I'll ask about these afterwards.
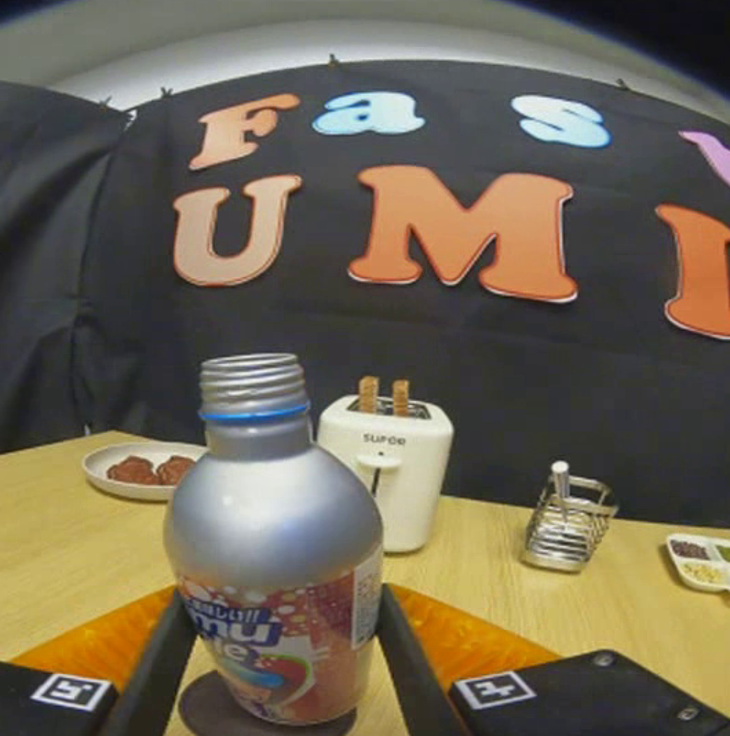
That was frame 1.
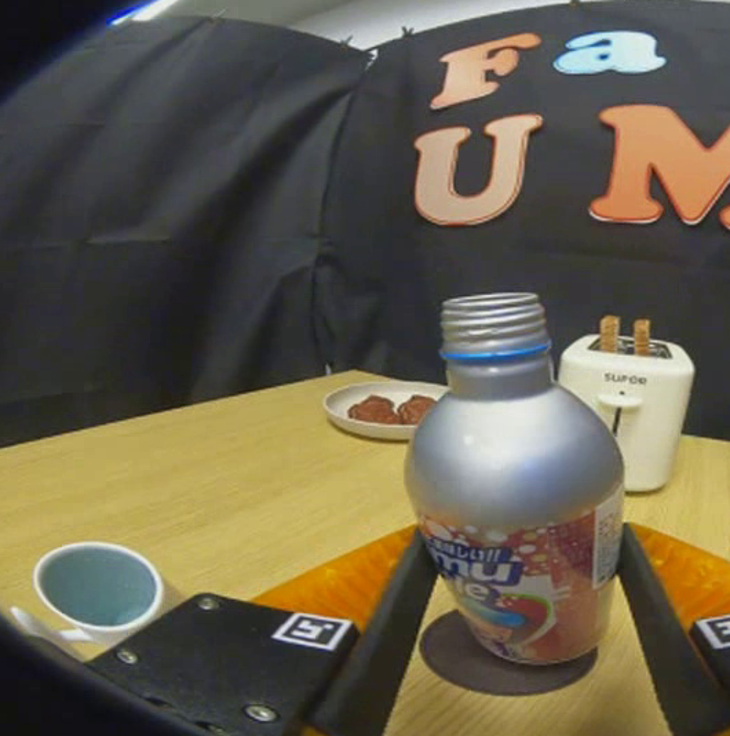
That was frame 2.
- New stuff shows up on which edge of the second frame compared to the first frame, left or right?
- Left.
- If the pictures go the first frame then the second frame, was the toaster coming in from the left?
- Yes.
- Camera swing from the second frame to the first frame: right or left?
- Right.
